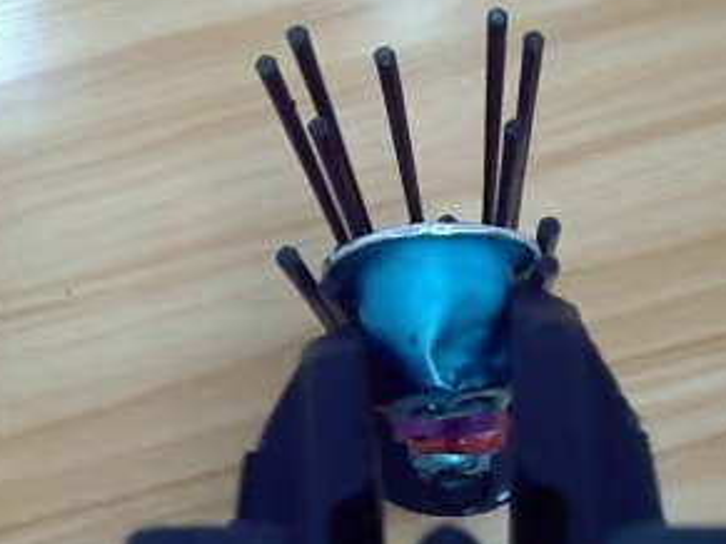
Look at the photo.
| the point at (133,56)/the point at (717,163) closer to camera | The point at (717,163). |
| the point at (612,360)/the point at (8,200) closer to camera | The point at (612,360). |
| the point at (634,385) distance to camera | 298 mm. |
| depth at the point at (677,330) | 304 mm. |
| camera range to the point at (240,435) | 313 mm. |
